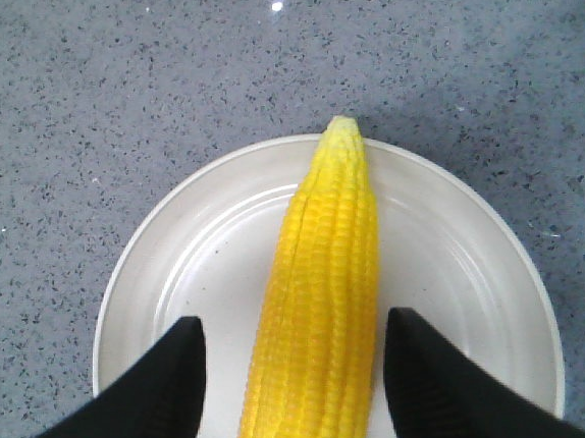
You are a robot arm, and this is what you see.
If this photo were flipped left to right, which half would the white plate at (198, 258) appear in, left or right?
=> Right.
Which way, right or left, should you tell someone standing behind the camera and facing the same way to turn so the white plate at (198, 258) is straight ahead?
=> Left.
